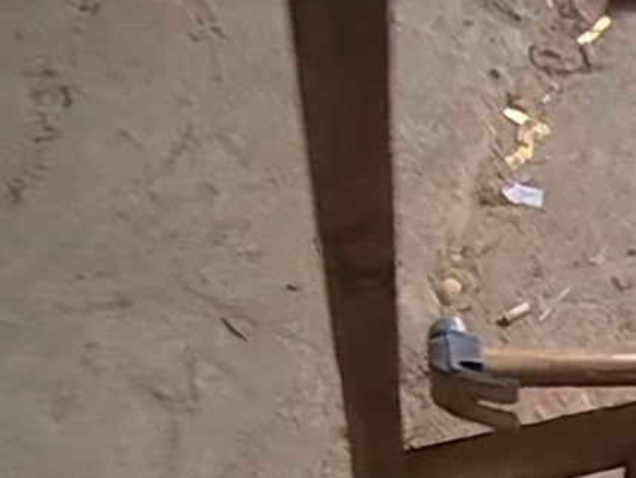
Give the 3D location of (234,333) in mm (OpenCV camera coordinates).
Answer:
(-80, 93, 947)

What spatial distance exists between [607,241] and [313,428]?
393 mm

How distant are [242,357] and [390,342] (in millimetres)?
583

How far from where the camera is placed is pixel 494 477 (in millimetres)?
466

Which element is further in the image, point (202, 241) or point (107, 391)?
point (202, 241)

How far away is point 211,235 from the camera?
3.358ft

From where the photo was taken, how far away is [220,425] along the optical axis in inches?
34.36

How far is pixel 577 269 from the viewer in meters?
1.006

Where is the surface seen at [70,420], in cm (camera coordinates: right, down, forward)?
(-22.9, 17.0, 90.6)

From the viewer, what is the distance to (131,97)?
1.162 metres

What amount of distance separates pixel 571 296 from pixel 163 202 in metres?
0.441

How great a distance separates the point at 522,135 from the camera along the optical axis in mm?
1132

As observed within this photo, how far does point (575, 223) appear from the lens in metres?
1.044

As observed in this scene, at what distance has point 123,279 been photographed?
99.7 cm

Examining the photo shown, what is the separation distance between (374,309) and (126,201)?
0.749 metres

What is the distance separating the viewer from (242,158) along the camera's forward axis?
107.0cm

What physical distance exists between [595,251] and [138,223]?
1.591 feet

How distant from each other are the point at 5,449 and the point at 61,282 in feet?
0.623

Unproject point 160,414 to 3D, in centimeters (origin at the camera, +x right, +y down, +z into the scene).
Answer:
(-14.4, 16.3, 89.4)
